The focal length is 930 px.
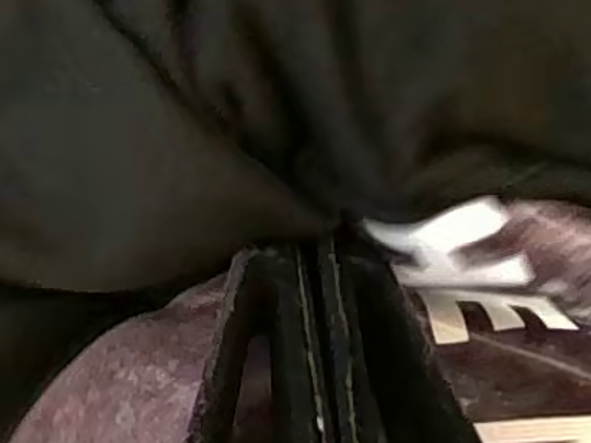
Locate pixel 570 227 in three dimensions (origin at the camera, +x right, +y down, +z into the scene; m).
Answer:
(0.032, 0.001, 0.110)

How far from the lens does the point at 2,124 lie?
0.11 metres

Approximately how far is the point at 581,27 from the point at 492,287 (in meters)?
0.03

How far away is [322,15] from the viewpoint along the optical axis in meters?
0.10

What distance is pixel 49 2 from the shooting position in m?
0.11

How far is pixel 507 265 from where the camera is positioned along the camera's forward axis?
4.37 inches

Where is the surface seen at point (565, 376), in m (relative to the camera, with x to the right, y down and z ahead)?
(0.031, 0.018, 0.108)

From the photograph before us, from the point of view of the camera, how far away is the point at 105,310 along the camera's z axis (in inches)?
4.56

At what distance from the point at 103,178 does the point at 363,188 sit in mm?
31

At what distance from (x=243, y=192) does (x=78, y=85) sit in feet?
0.08

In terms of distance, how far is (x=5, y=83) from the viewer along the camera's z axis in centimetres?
11.0

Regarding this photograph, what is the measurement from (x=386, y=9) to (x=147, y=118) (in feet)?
0.10

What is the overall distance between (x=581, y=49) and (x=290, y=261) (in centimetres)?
4.1

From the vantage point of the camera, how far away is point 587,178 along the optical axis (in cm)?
11.0

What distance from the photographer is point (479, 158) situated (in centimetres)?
10.9

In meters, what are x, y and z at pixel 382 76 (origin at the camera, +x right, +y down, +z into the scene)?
(0.010, -0.016, 0.107)

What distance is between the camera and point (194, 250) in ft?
0.36
